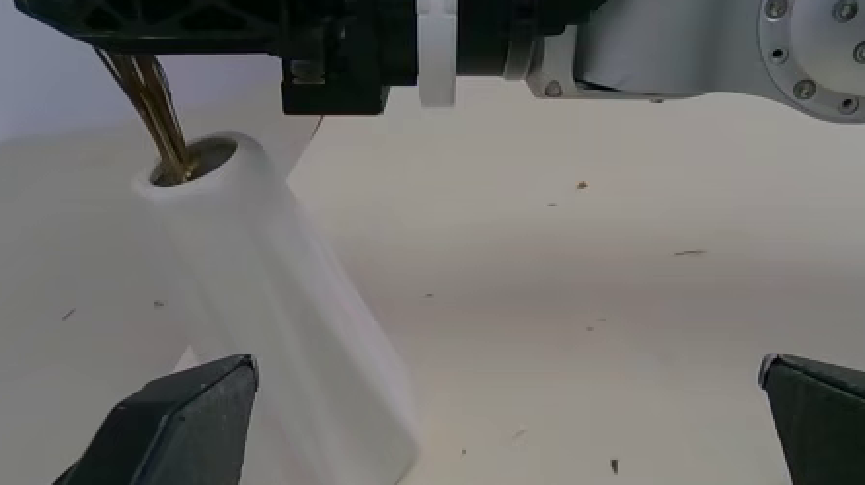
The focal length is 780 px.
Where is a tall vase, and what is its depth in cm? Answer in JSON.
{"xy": [263, 291], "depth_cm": 25.4}
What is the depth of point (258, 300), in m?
0.255
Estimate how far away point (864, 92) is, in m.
0.205
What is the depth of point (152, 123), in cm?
23.9
